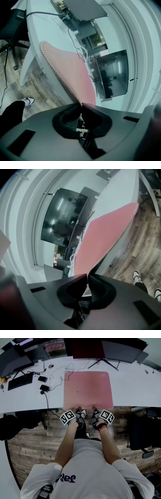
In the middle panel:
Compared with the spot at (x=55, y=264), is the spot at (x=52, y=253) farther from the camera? Nope.
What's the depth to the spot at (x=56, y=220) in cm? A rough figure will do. Approximately 44 cm.
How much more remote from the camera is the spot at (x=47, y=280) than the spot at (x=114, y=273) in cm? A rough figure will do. Approximately 23 cm.
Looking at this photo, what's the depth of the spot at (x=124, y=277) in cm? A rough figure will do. Approximately 49 cm.
